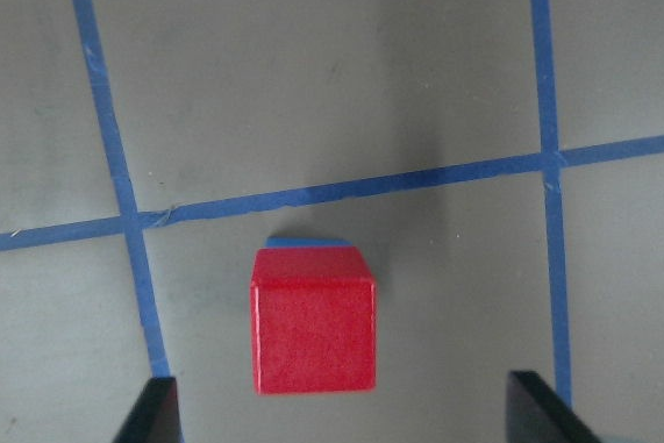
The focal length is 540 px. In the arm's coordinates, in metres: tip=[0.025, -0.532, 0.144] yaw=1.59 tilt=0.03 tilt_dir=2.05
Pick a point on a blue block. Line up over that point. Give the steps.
Blue block: pixel (308, 243)
Spot straight below the gripper: (326, 327)
Offset right in the picture ≈ -0.003 m
Offset up in the picture ≈ 0.015 m
Picture right, in the arm's axes = (cos(yaw), sin(yaw)) = (cos(1.59), sin(1.59)) = (-0.019, 1.000)
Picture up, in the arm's axes = (-sin(yaw), cos(yaw)) = (-1.000, -0.019)
Move = offset right × picture right + offset up × picture up = -0.003 × (-0.019, 1.000) + 0.015 × (-1.000, -0.019) = (-0.015, -0.003) m
New position = tip + move = (0.025, -0.532) + (-0.015, -0.003) = (0.010, -0.535) m
Distance to move = √((-0.015)² + (-0.003)²) = 0.015 m
Lined up already (within 0.02 m)? 0.015 < 0.02, so yes
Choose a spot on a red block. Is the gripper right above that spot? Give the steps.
Red block: pixel (313, 318)
Spot straight below the gripper: (326, 327)
Offset right in the picture ≈ -0.005 m
Offset up in the picture ≈ 0.004 m
Picture right, in the arm's axes = (cos(yaw), sin(yaw)) = (cos(1.59), sin(1.59)) = (-0.019, 1.000)
Picture up, in the arm's axes = (-sin(yaw), cos(yaw)) = (-1.000, -0.019)
Move = offset right × picture right + offset up × picture up = -0.005 × (-0.019, 1.000) + 0.004 × (-1.000, -0.019) = (-0.004, -0.005) m
New position = tip + move = (0.025, -0.532) + (-0.004, -0.005) = (0.021, -0.537) m
Distance to move = √((-0.004)² + (-0.005)²) = 0.006 m
Lined up (within 0.02 m)? 0.006 < 0.02, so yes
